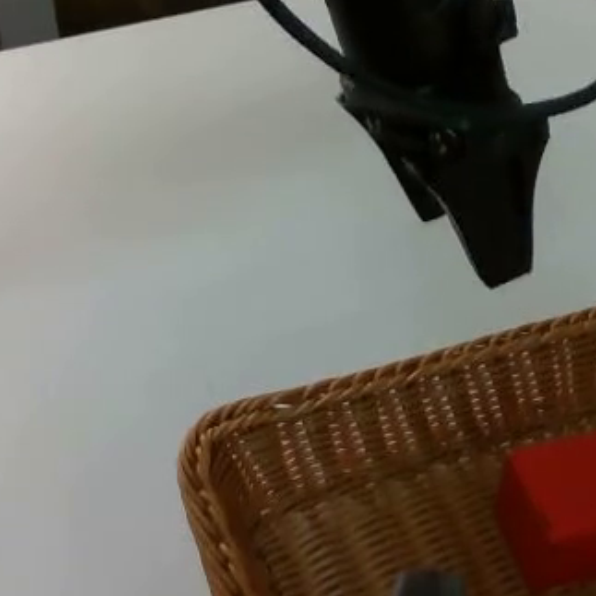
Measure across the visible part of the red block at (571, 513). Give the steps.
Physical size ≈ 6.7 cm
Opposite edges: (553, 441), (588, 579)
Size in the image = √((588 − 553)² + (579 − 441)²) = 142 px
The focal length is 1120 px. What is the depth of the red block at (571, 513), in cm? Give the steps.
Depth = focal length × physical size ÷ size in the image = 1120 × 6.7 ÷ 142 = 52.8 cm
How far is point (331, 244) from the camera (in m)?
0.68
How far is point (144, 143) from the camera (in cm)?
71.9
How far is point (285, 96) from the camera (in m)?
0.77
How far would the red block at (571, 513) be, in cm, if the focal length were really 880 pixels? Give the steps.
Depth = focal length × physical size ÷ size in the image = 880 × 6.7 ÷ 142 = 41.5 cm
